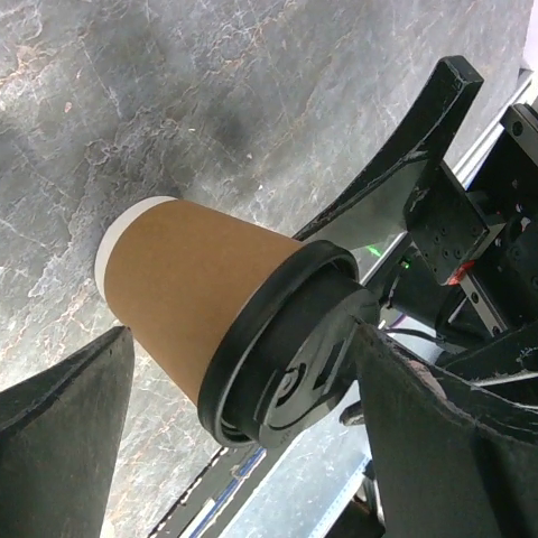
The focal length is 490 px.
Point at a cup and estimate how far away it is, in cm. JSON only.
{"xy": [197, 286], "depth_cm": 17.8}
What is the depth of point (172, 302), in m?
0.182
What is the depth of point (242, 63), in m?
0.229
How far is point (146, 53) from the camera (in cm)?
18.9
